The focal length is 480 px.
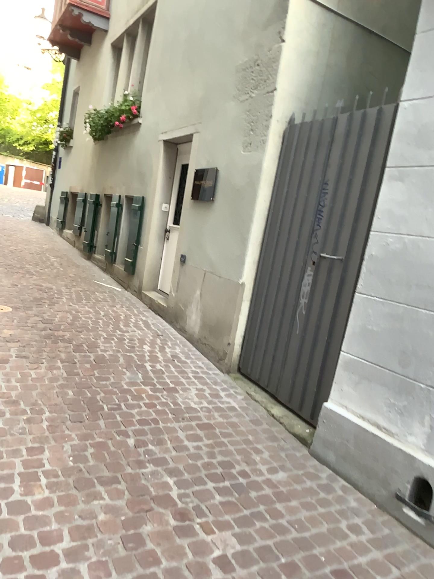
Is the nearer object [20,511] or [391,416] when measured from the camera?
[20,511]

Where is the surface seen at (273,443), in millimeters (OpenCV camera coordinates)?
(347, 969, 2895)

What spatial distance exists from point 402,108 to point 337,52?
1.64 meters

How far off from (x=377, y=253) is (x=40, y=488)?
2.03 metres

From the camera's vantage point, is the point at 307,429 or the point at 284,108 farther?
the point at 284,108

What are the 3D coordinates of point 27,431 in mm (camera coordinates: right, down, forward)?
(-990, 779, 2504)

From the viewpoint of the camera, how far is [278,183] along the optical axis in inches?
149

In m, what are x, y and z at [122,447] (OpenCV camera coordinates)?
(-0.50, 0.87, 2.53)

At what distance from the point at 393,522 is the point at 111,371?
210 cm

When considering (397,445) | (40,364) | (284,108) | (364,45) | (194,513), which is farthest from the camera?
(364,45)

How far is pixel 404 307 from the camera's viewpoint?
2449mm

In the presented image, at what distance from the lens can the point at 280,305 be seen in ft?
11.7

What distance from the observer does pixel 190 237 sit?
16.0ft

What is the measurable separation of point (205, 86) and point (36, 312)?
9.21ft

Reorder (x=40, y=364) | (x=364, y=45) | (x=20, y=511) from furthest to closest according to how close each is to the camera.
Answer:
1. (x=364, y=45)
2. (x=40, y=364)
3. (x=20, y=511)

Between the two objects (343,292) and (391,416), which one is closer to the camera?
(391,416)

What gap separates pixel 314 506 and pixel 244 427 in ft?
2.59

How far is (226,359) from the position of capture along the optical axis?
3.94 m

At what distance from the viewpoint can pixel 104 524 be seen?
6.35 ft

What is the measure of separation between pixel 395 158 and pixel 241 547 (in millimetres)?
2044

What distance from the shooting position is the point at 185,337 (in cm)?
477

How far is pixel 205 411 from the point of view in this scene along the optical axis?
124 inches

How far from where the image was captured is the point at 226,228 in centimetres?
417
